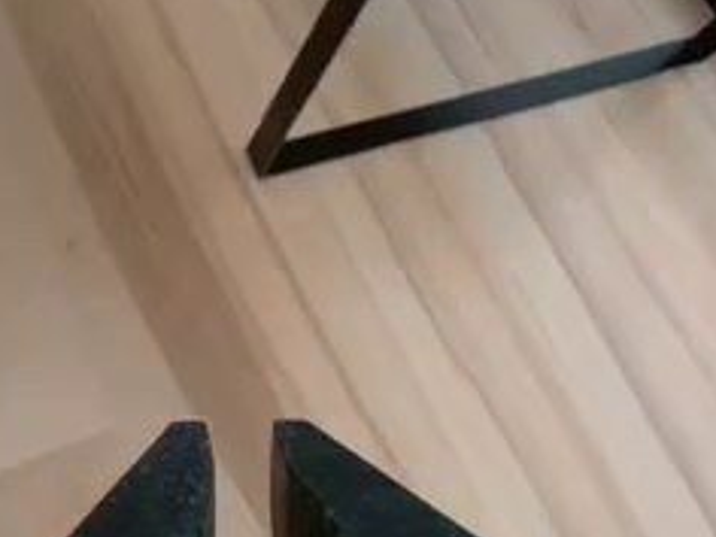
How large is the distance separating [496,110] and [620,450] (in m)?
0.121

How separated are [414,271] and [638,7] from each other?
0.543ft

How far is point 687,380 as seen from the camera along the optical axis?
342 mm

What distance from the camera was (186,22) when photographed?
1.065ft

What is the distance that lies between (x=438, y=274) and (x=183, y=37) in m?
0.113

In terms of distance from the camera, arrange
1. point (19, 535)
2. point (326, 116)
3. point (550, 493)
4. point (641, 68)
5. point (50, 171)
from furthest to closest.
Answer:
point (641, 68) > point (326, 116) > point (550, 493) > point (50, 171) > point (19, 535)

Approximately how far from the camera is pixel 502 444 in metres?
0.305

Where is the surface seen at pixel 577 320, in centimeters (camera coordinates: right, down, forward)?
(6.8, 1.7, 33.5)

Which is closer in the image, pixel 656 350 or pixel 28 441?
pixel 28 441

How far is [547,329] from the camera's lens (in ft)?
1.080

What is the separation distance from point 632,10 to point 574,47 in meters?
0.036

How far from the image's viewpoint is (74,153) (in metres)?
0.288

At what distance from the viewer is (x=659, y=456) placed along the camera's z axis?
0.325 meters

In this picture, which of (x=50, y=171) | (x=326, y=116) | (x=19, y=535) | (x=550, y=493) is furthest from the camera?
(x=326, y=116)

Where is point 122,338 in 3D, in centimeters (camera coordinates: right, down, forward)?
(-6.6, 2.0, 27.0)

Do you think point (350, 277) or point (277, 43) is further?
point (277, 43)

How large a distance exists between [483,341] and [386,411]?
0.043m

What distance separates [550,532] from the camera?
29.9 cm

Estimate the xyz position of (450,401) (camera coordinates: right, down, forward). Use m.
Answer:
(0.026, 0.040, 0.304)

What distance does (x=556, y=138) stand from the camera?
1.202ft

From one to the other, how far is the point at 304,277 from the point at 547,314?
0.082 meters

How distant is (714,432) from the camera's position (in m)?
0.338
